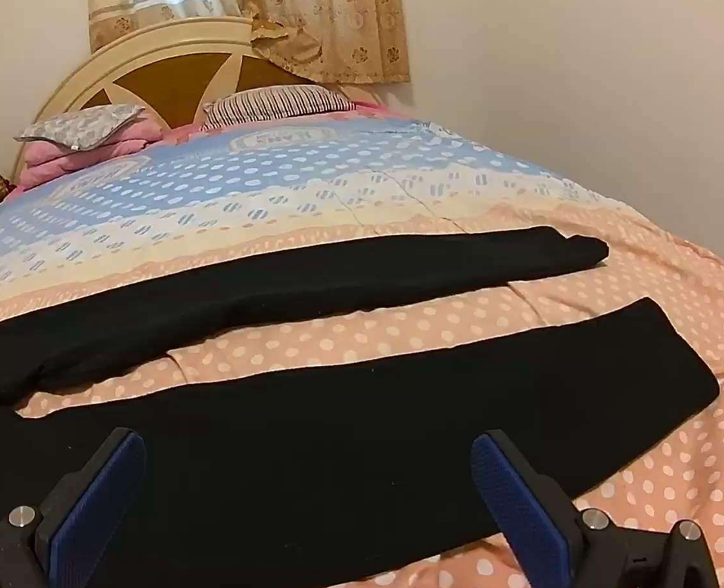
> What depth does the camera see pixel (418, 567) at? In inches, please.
6.6 in
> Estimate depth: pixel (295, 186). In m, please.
0.673 m
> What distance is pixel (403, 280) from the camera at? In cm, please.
35.0 cm
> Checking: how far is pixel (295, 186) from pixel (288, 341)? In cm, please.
44.0 cm
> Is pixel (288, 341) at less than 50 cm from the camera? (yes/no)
yes
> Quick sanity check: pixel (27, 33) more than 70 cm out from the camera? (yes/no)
yes
